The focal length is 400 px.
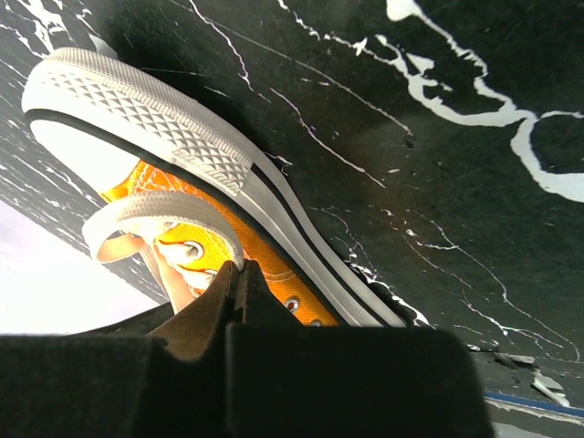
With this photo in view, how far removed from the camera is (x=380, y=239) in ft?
0.591

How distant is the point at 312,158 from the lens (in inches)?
6.07

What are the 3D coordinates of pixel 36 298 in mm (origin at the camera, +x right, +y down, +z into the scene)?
(-457, 143, 666)

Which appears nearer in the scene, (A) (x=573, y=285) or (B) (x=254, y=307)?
(B) (x=254, y=307)

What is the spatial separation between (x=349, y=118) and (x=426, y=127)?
0.024 meters

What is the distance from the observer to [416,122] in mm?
118

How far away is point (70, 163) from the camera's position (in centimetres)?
15.2

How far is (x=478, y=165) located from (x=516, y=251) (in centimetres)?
4.4

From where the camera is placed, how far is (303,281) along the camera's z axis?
0.184 metres

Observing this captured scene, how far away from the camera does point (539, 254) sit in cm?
14.1

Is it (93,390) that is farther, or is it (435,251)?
(435,251)

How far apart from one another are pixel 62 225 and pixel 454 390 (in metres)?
0.611

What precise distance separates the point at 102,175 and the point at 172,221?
0.112 ft

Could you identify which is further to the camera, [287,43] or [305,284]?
[305,284]

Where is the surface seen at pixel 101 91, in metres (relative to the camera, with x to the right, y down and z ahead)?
(-0.064, -0.043, 0.127)

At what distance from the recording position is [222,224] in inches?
5.87

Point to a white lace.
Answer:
(147, 213)

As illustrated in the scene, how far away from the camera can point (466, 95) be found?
10.4cm
